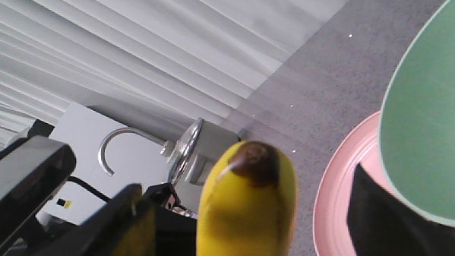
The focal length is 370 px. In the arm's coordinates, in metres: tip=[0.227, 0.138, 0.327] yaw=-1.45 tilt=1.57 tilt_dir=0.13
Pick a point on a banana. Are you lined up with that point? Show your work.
Banana: at (247, 205)
Where the gripper would land if lowered straight down: (250, 207)
Error right in the image ≈ -0.002 m
Error up in the image ≈ 0.004 m
Image right, in the arm's axes = (cos(yaw), sin(yaw)) = (cos(-1.45), sin(-1.45)) = (0.121, -0.993)
Image up, in the arm's axes = (-sin(yaw), cos(yaw)) = (0.993, 0.121)
Move = error right · image right + error up · image up = -0.002 · (0.121, -0.993) + 0.004 · (0.993, 0.121) = (0.004, 0.002) m
New position = tip + move = (0.227, 0.138) + (0.004, 0.002) = (0.231, 0.140) m
Distance to move = √(0.004² + 0.002²) = 0.004 m
Lined up (within 0.02 m)? 0.004 < 0.02, so yes
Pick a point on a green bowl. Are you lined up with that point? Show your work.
Green bowl: at (433, 121)
Where the gripper would land if lowered straight down: (250, 207)
Error right in the image ≈ 0.030 m
Error up in the image ≈ 0.188 m
Image right, in the arm's axes = (cos(yaw), sin(yaw)) = (cos(-1.45), sin(-1.45)) = (0.121, -0.993)
Image up, in the arm's axes = (-sin(yaw), cos(yaw)) = (0.993, 0.121)
Move = error right · image right + error up · image up = 0.030 · (0.121, -0.993) + 0.188 · (0.993, 0.121) = (0.190, -0.007) m
New position = tip + move = (0.227, 0.138) + (0.190, -0.007) = (0.417, 0.131) m
Distance to move = √(0.190² + (-0.007)²) = 0.190 m
Lined up (within 0.02 m)? 0.190 ≥ 0.02, so no
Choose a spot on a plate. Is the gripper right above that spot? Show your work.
Plate: at (335, 250)
Where the gripper would land if lowered straight down: (250, 207)
Error right in the image ≈ -0.156 m (measured in the arm's xy plane; from this camera angle, the point appears right of the landing spot)
Error up in the image ≈ 0.245 m (measured in the arm's xy plane; from this camera angle, the point appears below the landing spot)
Image right, in the arm's axes = (cos(yaw), sin(yaw)) = (cos(-1.45), sin(-1.45)) = (0.121, -0.993)
Image up, in the arm's axes = (-sin(yaw), cos(yaw)) = (0.993, 0.121)
Move = error right · image right + error up · image up = -0.156 · (0.121, -0.993) + 0.245 · (0.993, 0.121) = (0.224, 0.185) m
New position = tip + move = (0.227, 0.138) + (0.224, 0.185) = (0.451, 0.323) m
Distance to move = √(0.224² + 0.185²) = 0.291 m
Lined up (within 0.02 m)? 0.291 ≥ 0.02, so no
